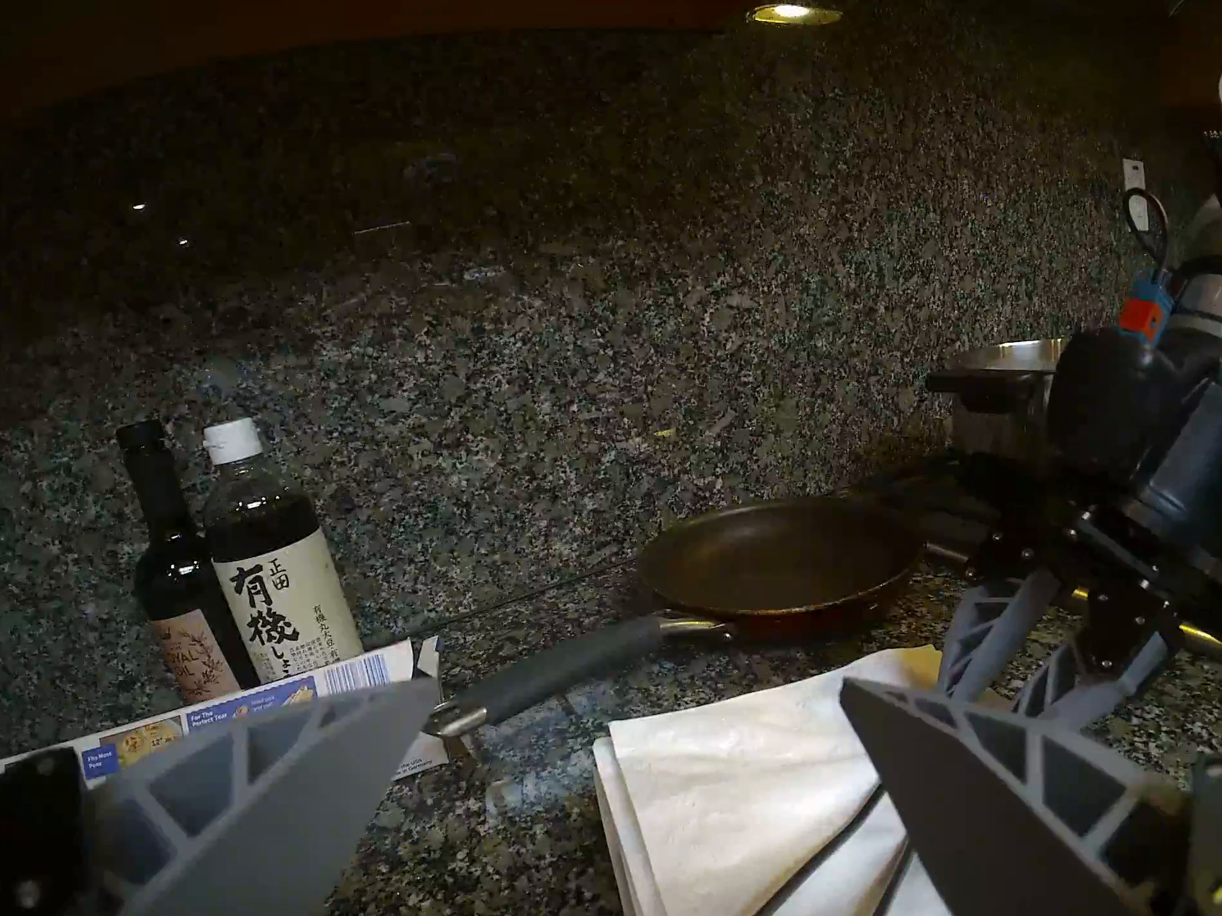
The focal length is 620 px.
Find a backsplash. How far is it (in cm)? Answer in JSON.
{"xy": [537, 298], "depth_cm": 49.5}
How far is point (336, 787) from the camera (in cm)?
8.3
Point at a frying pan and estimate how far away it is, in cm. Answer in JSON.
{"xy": [782, 567], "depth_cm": 48.3}
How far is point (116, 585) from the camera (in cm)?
40.6
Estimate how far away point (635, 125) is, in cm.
49.7
